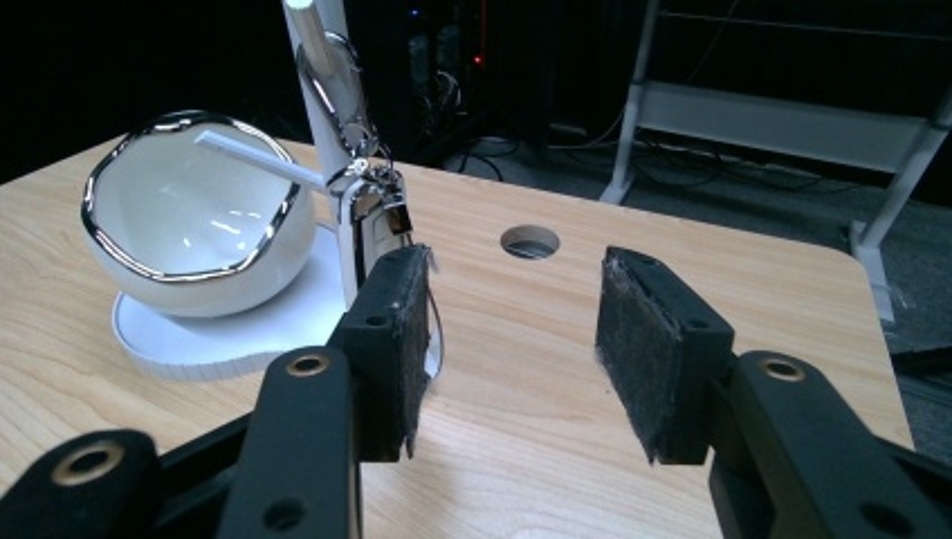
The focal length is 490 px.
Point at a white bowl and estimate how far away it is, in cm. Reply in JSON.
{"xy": [196, 221], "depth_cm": 35.0}
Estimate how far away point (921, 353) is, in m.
1.016
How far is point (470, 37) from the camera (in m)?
1.833
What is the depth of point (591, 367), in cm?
30.4
